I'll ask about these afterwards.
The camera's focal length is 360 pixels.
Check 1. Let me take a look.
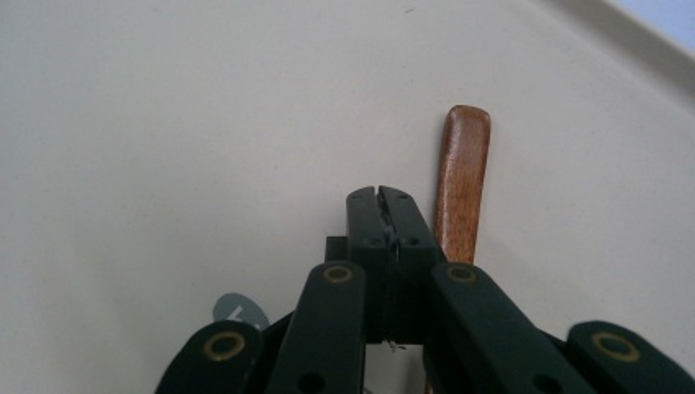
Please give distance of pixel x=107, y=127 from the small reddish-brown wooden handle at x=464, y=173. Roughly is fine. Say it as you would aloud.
One hundred forty-eight millimetres
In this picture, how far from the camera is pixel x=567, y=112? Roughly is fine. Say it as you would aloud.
One hundred thirty-six millimetres
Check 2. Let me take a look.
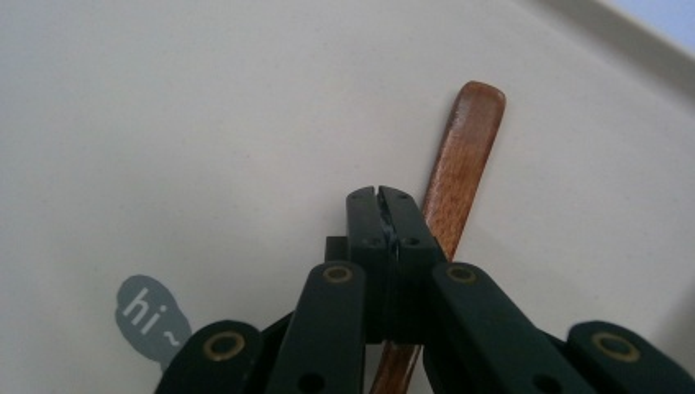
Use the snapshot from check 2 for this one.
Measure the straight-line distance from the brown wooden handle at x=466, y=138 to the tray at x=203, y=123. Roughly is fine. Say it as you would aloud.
Ninety-four millimetres
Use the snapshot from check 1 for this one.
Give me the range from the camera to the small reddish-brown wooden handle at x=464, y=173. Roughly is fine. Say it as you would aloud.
One hundred twenty-nine millimetres
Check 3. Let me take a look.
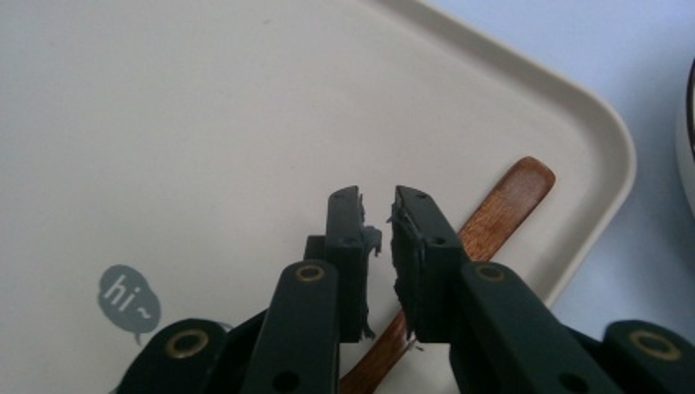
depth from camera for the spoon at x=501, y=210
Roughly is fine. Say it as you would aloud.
One hundred thirty-four millimetres
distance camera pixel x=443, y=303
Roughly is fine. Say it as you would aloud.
Seventy-seven millimetres
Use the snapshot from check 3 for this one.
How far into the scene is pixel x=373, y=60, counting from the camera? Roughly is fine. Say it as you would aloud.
One hundred seventy-three millimetres
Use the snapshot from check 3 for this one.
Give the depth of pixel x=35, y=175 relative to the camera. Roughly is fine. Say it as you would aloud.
One hundred sixty-three millimetres
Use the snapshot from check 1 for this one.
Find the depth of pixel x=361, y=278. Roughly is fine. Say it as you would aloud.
Seventy millimetres
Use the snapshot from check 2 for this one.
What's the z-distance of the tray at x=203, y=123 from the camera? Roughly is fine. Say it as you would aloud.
One hundred thirty-two millimetres
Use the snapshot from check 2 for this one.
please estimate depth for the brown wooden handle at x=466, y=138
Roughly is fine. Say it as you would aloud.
One hundred eighteen millimetres
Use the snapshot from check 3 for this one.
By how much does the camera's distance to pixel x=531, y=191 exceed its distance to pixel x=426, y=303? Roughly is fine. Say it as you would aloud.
Fifty-nine millimetres
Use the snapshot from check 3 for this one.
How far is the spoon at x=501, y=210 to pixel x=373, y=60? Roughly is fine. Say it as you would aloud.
Ninety-three millimetres
